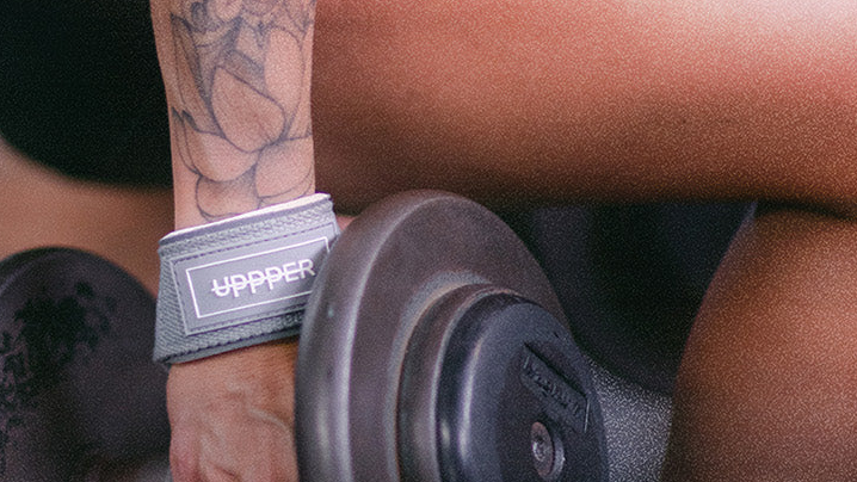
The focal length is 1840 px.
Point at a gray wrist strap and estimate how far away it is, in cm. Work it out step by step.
Location: (240, 279)
Edge pixels: (153, 353), (332, 212)
Apparent size = √((332 − 153)² + (353 − 212)²) = 228 px
Physical size ≈ 9.2 cm
Distance = focal length × physical size ÷ apparent size = 1840 × 9.2 ÷ 228 = 74.2 cm
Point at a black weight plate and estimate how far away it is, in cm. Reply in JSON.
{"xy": [370, 474], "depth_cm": 70.6}
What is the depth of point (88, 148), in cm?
93.2
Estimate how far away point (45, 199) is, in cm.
95.0
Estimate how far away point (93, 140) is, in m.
0.92
